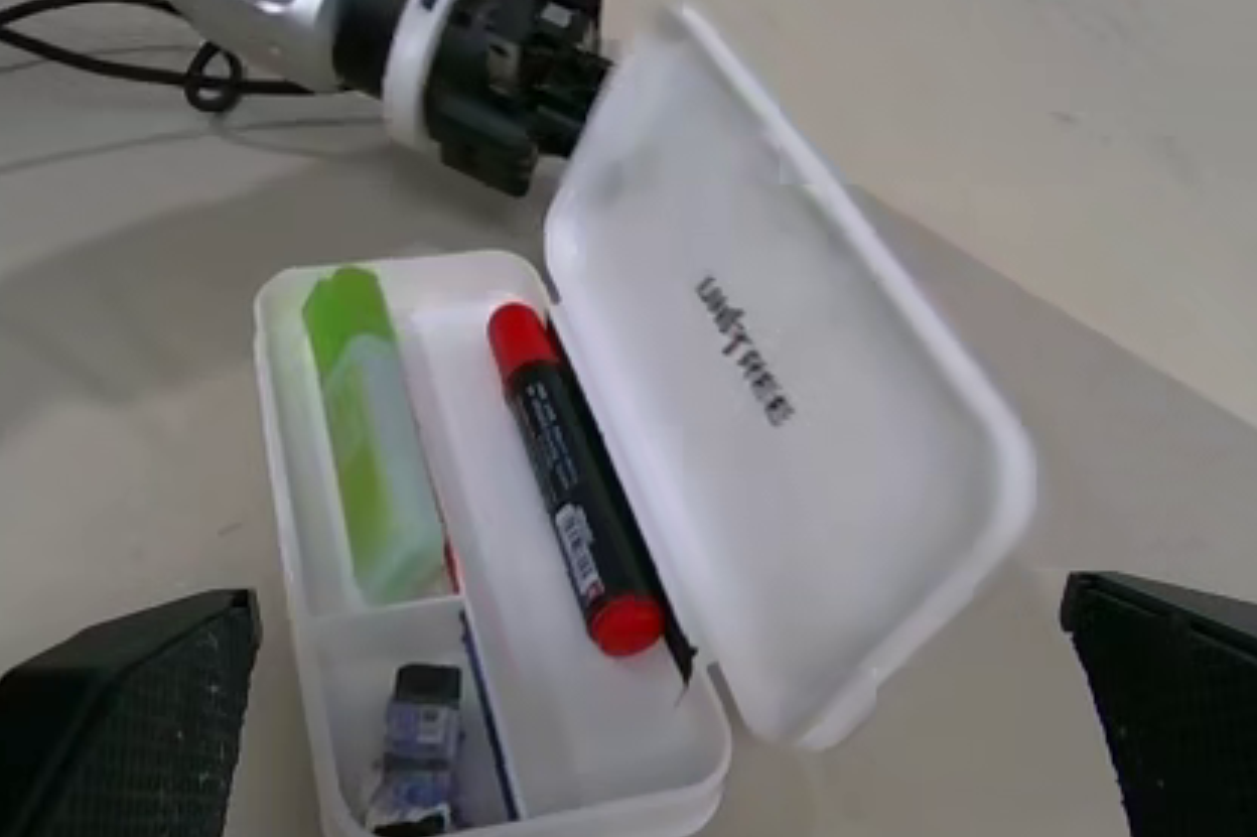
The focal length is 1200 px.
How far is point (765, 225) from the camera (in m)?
0.254
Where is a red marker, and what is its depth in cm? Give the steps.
Pixel: (578, 478)
Endpoints: (547, 513), (616, 484)
Size in pixels = √((616 − 547)² + (513 − 484)²) = 75 px
True size ≈ 1.9 cm
Distance from the camera = focal length × true size / size in pixels = 1200 × 1.9 / 75 = 30.4 cm
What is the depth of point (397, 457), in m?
0.279
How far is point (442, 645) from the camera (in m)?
0.267
